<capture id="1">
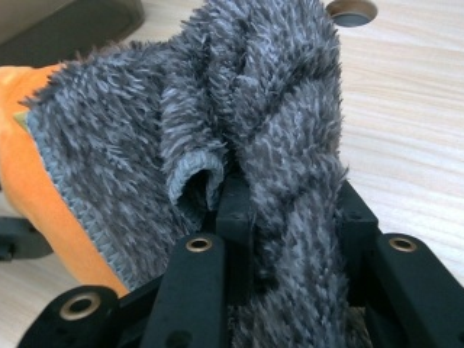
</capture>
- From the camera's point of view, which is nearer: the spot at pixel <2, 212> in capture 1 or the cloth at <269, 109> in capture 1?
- The cloth at <269, 109> in capture 1.
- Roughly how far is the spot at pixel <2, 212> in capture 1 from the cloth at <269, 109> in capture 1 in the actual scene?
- About 24.0 centimetres.
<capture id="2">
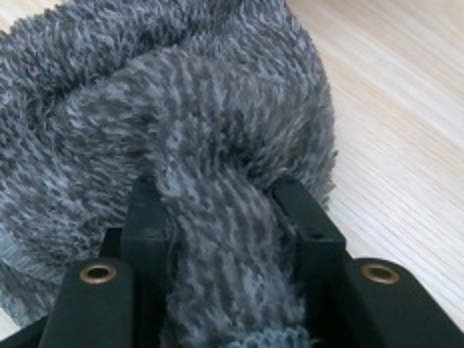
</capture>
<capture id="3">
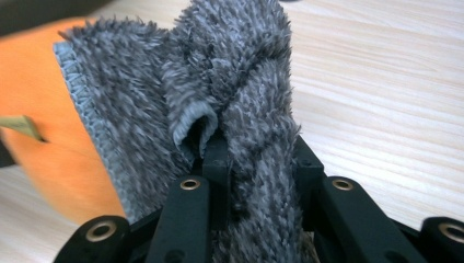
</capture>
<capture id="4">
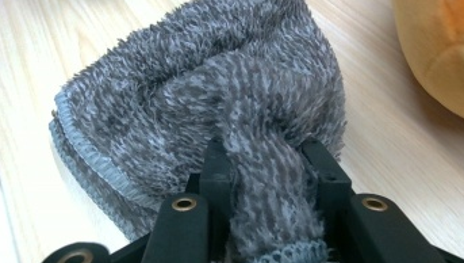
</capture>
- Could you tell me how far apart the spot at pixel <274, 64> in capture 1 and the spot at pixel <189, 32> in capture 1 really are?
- About 3.1 centimetres.
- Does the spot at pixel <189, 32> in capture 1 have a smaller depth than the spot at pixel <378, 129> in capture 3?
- Yep.
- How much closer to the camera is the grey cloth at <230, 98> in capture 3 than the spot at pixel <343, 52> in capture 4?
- 9.3 centimetres.
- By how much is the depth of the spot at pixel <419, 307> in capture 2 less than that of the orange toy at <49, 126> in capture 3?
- 2.5 centimetres.
